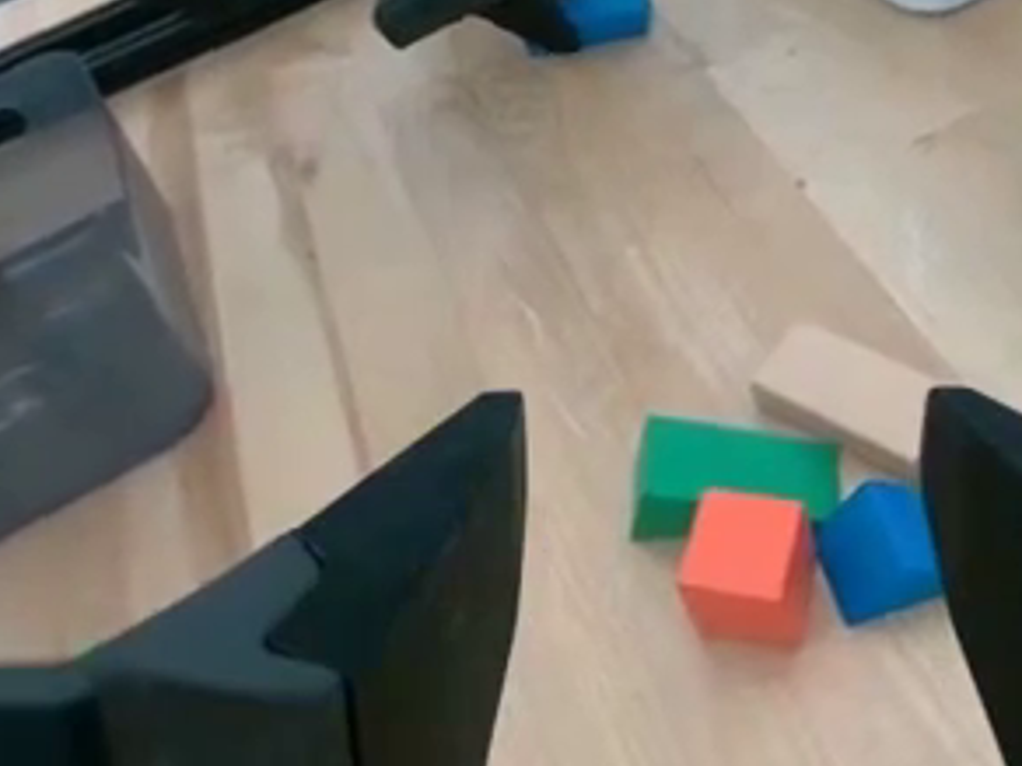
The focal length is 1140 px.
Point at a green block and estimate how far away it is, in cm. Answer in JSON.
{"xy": [694, 456], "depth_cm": 34.2}
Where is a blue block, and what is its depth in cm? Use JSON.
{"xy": [873, 543], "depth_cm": 30.9}
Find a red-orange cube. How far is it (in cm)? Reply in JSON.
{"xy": [750, 554], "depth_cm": 30.3}
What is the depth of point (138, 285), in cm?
39.5
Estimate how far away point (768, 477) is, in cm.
33.8
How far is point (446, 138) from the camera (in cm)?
51.9
